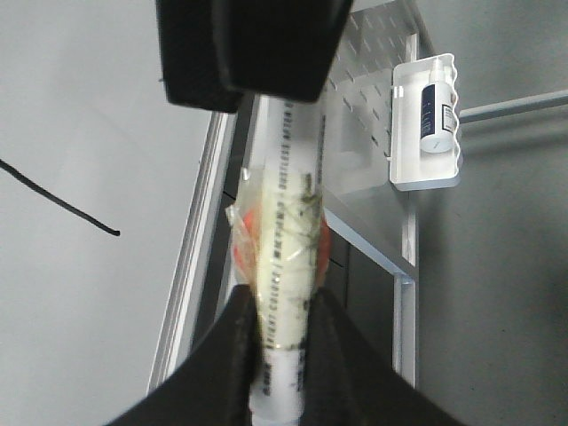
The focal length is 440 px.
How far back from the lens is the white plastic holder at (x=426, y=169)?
57.4 cm

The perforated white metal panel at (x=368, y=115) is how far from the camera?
53.6 cm

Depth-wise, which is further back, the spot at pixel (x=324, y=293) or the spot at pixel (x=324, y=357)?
the spot at pixel (x=324, y=293)

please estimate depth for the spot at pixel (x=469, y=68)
111.8 cm

